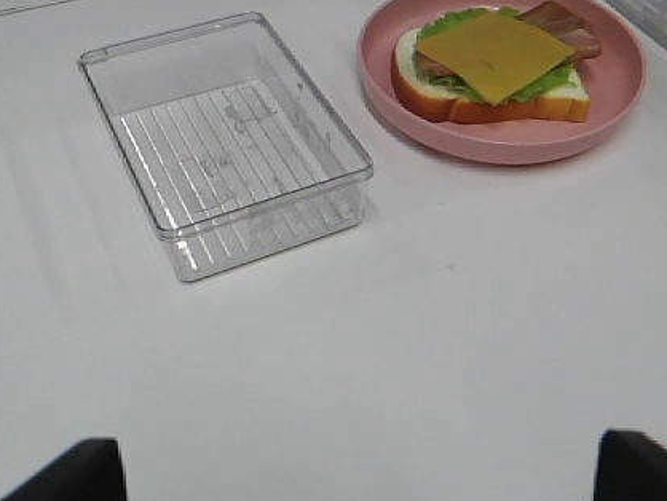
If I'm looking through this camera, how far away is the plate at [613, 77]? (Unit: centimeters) 58.6 cm.
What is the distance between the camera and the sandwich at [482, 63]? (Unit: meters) 0.559 m.
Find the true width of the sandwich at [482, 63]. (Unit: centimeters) 13.5 cm.
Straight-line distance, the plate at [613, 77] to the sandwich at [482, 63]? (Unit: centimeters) 10.4 cm.
